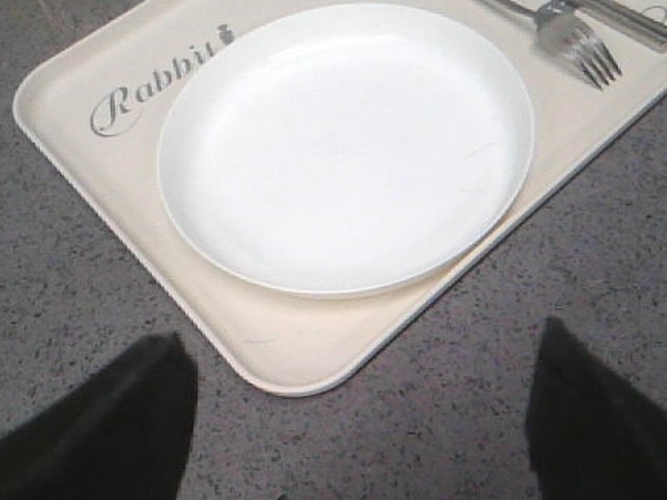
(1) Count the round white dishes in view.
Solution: Just one
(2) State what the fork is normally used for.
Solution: It is used to pick up food and bring it to the mouth.
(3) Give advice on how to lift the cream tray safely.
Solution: Hold it firmly on opposite sides and keep it level so nothing slides off.
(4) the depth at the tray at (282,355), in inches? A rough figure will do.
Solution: 13 inches
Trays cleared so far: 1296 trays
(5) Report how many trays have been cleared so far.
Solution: 1296 trays
